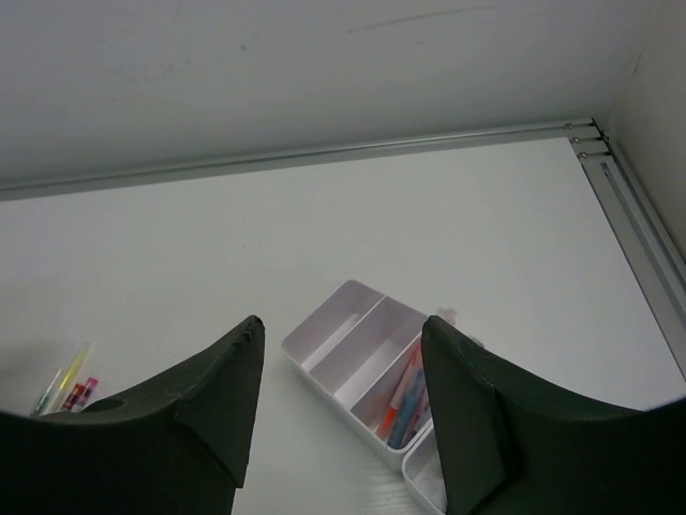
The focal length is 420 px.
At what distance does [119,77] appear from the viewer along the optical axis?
0.550m

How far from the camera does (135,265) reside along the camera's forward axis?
20.56 inches

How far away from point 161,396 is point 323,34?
531 millimetres

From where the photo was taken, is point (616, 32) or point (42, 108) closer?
point (616, 32)

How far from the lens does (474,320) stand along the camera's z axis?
1.420 feet

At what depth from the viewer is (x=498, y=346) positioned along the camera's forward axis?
415 millimetres

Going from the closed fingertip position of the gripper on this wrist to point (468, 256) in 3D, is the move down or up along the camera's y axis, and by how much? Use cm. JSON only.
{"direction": "up", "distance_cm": 2.7}

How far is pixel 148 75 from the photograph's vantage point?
0.548 metres

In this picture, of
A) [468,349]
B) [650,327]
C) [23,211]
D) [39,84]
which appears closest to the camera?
[468,349]

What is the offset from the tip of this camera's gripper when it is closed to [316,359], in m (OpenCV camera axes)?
(-0.029, 0.075, 0.268)

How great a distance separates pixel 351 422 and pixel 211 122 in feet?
1.562

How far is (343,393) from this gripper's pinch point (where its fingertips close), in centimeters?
27.4

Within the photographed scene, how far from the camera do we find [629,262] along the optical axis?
0.459 m

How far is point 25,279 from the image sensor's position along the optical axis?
0.530 meters

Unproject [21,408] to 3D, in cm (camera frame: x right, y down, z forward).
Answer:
(-34.0, 15.4, 43.5)

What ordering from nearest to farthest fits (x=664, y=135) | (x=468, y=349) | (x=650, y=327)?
(x=468, y=349) < (x=650, y=327) < (x=664, y=135)

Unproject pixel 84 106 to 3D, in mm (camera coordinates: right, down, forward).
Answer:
(-368, -214, 581)

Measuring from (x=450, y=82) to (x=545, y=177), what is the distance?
18.1cm

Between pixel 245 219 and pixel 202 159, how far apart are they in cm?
17.3

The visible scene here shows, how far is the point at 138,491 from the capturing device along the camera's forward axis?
2.37 inches

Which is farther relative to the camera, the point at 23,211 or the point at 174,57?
the point at 23,211

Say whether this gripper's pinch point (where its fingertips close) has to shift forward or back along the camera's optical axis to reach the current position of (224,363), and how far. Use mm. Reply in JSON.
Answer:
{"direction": "back", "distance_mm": 49}

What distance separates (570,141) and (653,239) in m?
0.177

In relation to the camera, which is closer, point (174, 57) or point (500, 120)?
point (174, 57)

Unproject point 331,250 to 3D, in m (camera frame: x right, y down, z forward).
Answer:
(-0.020, -0.012, 0.500)

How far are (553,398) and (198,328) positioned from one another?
0.440m

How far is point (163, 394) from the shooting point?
0.262 ft
